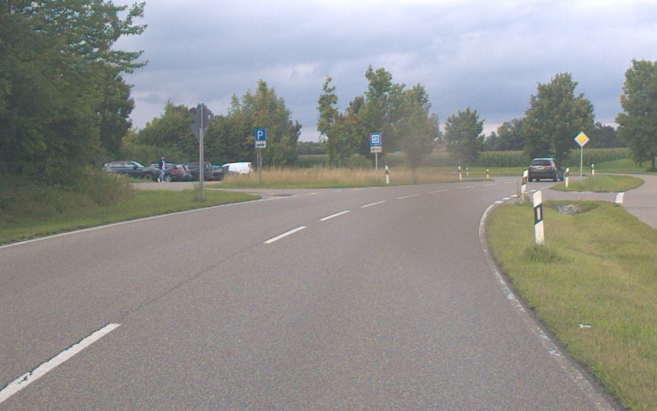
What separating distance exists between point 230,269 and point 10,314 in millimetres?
4106

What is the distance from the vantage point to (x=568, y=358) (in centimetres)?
734

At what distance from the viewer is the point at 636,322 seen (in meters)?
8.63

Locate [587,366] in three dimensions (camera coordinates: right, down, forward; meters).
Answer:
(1.97, 1.16, 7.14)

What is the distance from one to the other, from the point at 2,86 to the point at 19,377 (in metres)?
15.8

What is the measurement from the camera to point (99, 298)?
9779mm

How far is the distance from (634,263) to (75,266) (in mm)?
8343

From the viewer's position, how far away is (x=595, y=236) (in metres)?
19.5

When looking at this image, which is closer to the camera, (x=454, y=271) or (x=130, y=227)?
(x=454, y=271)

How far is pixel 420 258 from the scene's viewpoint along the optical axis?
14245 millimetres

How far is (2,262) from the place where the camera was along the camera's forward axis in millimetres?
12769

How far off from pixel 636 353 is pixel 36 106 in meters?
19.2

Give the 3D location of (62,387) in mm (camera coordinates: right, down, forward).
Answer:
(-1719, 1118, 6061)

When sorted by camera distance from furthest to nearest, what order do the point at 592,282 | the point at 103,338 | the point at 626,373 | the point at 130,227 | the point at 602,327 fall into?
the point at 130,227
the point at 592,282
the point at 602,327
the point at 103,338
the point at 626,373

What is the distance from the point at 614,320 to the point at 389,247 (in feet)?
23.6

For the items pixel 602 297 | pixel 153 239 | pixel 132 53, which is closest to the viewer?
pixel 602 297

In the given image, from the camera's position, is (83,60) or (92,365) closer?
(92,365)

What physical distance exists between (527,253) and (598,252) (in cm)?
278

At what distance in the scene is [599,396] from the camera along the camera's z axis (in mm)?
6193

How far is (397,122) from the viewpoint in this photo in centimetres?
7185

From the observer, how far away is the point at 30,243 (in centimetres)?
1528

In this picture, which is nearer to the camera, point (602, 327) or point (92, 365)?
point (92, 365)

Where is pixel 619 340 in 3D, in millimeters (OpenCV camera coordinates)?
(2403, 1059, 7740)
